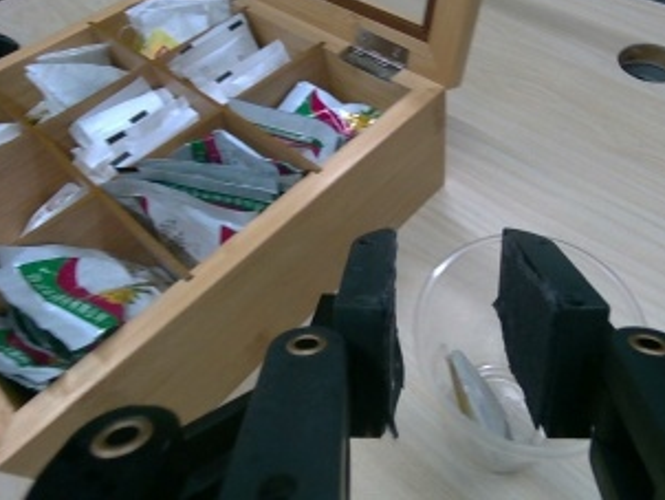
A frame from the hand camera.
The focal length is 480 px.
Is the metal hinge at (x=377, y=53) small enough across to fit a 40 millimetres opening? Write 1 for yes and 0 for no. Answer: 1
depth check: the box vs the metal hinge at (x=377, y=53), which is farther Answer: The metal hinge.
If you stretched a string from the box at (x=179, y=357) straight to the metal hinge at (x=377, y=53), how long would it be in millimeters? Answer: 180 millimetres.
